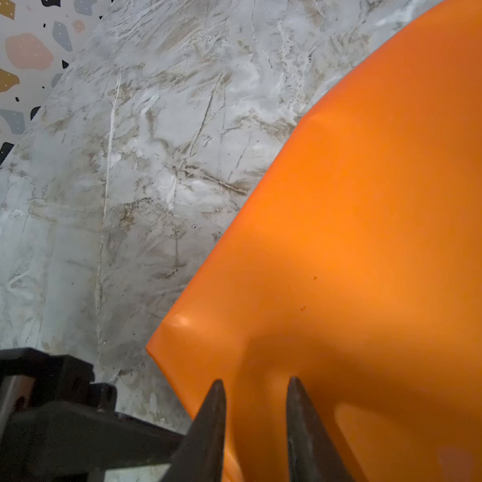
fingertips to the orange sheet seen at (423, 270) (cm) ... 6.7
